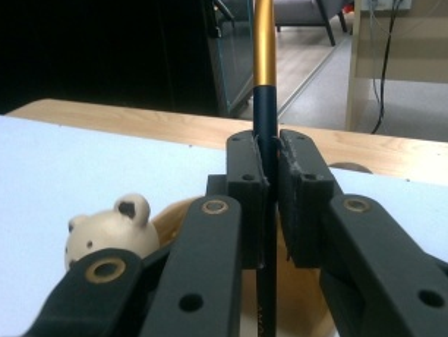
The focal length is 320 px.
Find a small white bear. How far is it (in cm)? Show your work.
Location: (117, 229)
Edges: (69, 236), (151, 223)
Apparent span = √((151 − 69)² + (236 − 223)²) = 83 px
Physical span ≈ 2.4 cm
Distance = focal length × physical span / apparent span = 320 × 2.4 / 83 = 9.3 cm
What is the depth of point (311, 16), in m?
2.970
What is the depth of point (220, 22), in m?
1.427
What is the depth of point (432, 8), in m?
1.120
